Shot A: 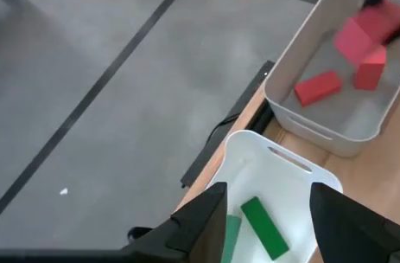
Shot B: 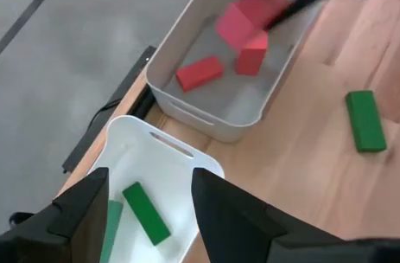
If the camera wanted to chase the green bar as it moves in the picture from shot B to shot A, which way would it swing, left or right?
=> Right
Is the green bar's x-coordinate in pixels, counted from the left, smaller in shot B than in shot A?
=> Yes
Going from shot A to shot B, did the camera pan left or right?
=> Right
